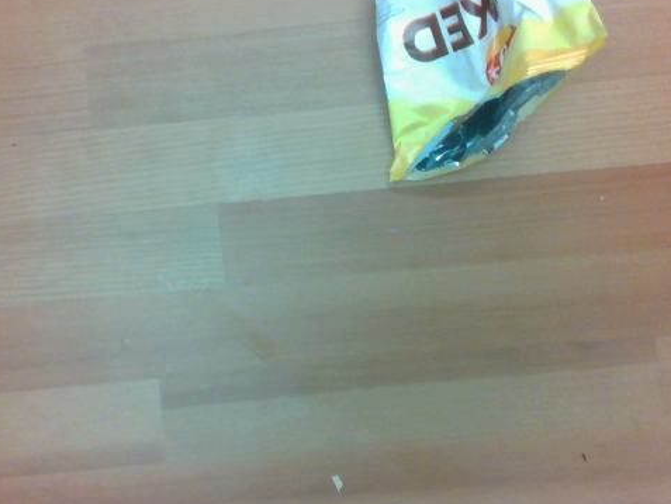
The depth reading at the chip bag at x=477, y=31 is forty centimetres.
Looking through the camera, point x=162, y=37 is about forty-three centimetres away.
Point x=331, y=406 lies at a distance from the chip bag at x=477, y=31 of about nineteen centimetres.
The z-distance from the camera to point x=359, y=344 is forty-three centimetres.
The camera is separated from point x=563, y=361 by forty-three centimetres.
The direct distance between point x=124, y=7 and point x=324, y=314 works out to nineteen centimetres.
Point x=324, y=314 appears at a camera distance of forty-three centimetres.
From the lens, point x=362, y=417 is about forty-three centimetres away.
